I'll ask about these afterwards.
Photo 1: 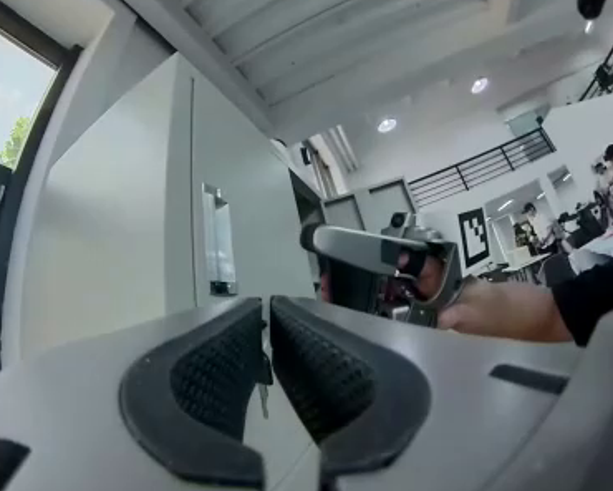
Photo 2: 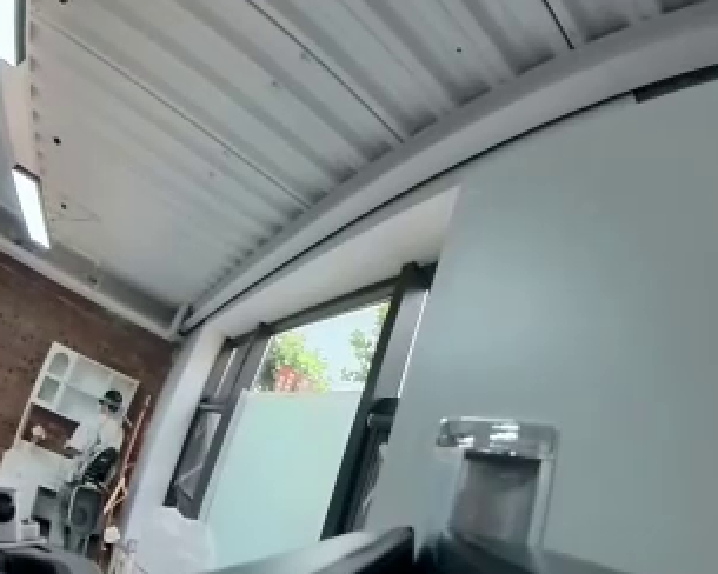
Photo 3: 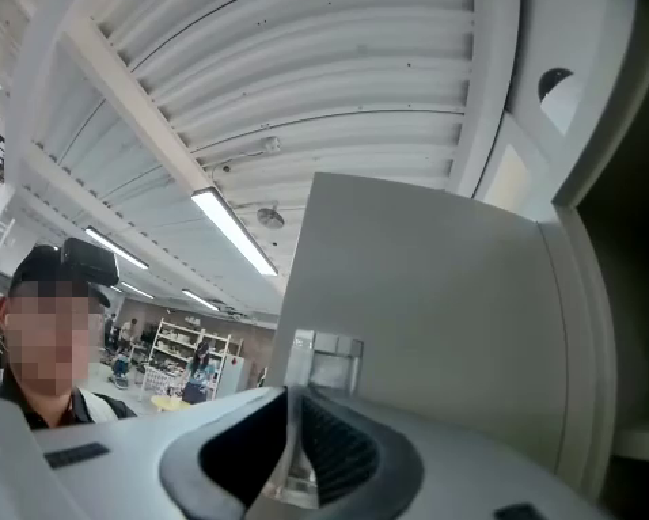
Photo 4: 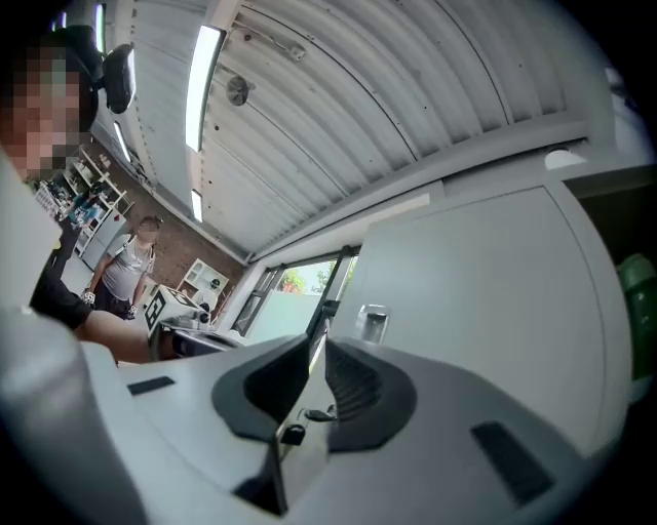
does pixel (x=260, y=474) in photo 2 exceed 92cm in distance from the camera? Yes
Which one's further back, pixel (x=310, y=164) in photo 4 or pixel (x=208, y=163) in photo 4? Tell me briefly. Probably pixel (x=208, y=163) in photo 4.
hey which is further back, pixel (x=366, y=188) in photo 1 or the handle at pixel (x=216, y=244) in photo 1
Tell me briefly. pixel (x=366, y=188) in photo 1
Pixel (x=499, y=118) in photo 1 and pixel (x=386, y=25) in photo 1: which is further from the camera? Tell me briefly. Pixel (x=499, y=118) in photo 1.
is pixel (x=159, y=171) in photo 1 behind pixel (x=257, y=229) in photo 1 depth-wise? No
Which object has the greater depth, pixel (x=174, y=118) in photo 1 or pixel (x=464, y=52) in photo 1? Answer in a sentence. Pixel (x=464, y=52) in photo 1 is further.
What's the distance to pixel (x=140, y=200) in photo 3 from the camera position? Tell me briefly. Around 184.1cm.
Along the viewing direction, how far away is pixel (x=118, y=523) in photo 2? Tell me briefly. Depth: 282.7cm.
